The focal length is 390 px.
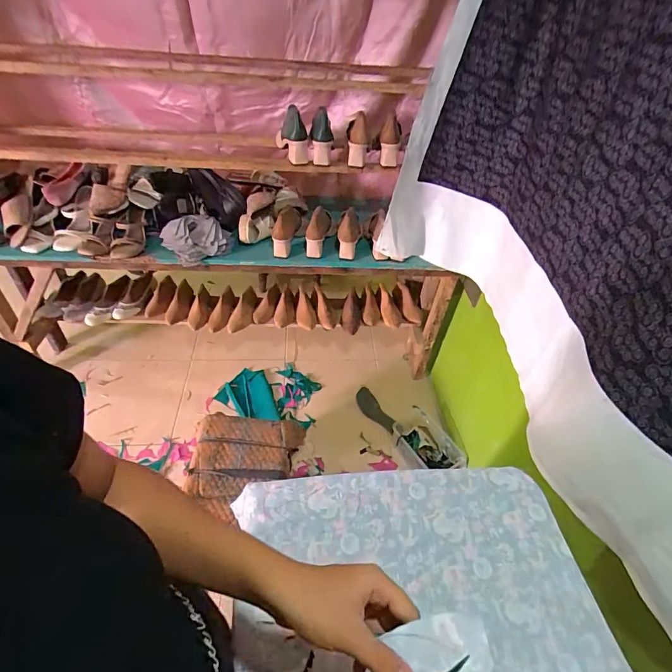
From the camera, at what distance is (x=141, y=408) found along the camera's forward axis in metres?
1.606

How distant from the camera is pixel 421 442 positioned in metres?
1.457

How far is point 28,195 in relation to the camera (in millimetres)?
1246

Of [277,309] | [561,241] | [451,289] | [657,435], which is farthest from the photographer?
[277,309]

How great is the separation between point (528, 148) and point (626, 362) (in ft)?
2.228

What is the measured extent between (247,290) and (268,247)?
1.470ft

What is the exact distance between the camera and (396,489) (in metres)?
0.619

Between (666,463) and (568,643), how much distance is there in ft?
0.928

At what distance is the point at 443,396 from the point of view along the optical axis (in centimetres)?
164.9

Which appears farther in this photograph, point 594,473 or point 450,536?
point 594,473

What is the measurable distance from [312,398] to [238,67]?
1.142 m

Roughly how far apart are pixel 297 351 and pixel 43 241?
39.20 inches

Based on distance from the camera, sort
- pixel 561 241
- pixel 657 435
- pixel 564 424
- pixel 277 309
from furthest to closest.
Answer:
pixel 277 309 > pixel 561 241 > pixel 564 424 > pixel 657 435

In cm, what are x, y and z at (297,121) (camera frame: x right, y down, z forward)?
(-11.5, -63.5, 116.4)

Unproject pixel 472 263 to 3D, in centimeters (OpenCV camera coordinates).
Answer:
(41.6, -22.2, 119.5)

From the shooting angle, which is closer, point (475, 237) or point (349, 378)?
point (475, 237)

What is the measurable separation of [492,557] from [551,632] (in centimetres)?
10.2

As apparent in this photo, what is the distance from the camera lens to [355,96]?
4.119 feet

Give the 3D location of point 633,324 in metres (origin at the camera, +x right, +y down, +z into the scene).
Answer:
(0.443, -0.017, 0.584)

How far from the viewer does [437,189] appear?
1142mm

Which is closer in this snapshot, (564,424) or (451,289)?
(564,424)

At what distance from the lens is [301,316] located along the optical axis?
1.566 m

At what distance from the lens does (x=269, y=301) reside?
5.383 feet
